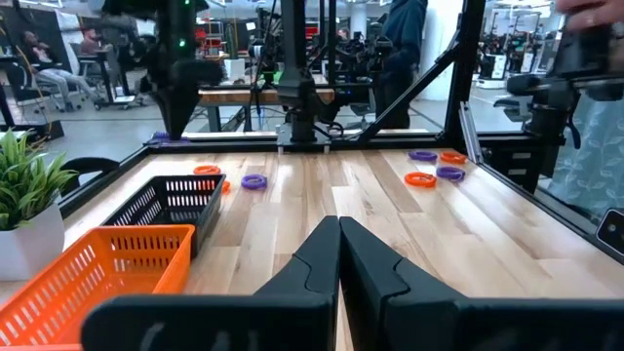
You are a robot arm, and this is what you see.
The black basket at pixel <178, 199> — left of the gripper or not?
Yes
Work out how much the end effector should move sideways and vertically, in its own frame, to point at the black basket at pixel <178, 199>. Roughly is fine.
9 in to the left, 6 in down
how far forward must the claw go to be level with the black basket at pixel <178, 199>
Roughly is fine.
About 14 in
